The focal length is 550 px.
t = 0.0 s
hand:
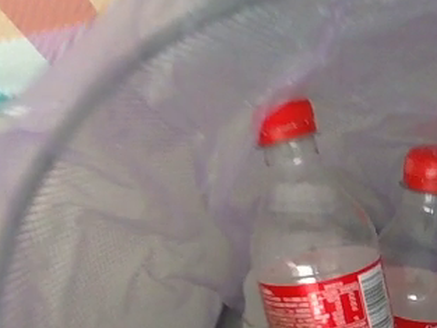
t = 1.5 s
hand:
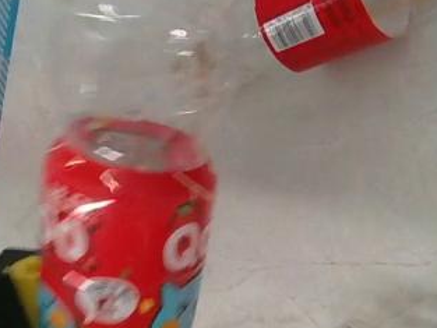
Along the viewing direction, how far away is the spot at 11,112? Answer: about 70.5 cm
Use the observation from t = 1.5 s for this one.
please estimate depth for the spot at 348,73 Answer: about 37.8 cm
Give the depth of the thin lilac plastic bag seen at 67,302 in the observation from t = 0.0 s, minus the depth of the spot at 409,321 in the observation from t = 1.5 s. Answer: -8.6 cm
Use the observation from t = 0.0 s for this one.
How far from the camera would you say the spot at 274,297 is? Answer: about 26.9 cm
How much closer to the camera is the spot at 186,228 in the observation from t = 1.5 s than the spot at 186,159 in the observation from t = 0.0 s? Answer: 11.7 cm
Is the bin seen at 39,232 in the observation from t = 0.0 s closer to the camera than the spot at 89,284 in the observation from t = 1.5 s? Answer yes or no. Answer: no
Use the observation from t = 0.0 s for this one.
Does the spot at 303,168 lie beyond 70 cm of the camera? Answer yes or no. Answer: no
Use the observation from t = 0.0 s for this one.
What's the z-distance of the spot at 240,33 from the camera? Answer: about 25.9 cm
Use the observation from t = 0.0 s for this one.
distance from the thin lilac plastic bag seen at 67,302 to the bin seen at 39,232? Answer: about 4.1 cm
